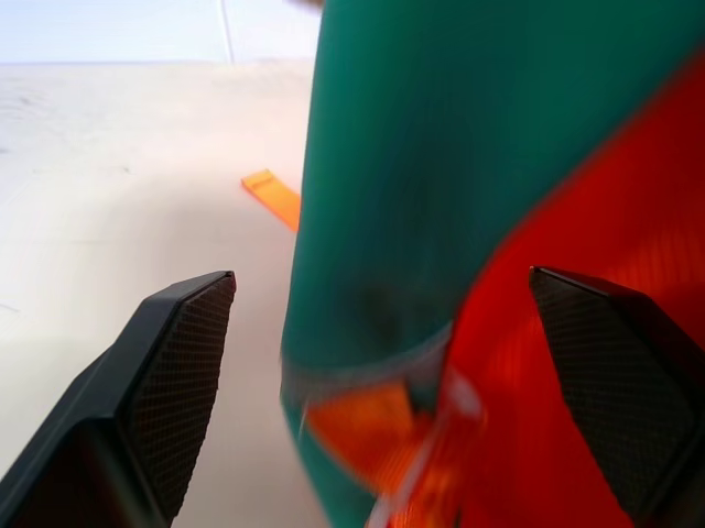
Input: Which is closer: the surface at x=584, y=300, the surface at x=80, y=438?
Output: The surface at x=80, y=438.
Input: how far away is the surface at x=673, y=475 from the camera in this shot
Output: Roughly 6.2 cm.
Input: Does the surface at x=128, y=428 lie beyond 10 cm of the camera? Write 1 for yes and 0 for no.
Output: 0
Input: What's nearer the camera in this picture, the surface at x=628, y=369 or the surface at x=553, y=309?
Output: The surface at x=628, y=369.
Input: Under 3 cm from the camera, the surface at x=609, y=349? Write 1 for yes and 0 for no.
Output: 0
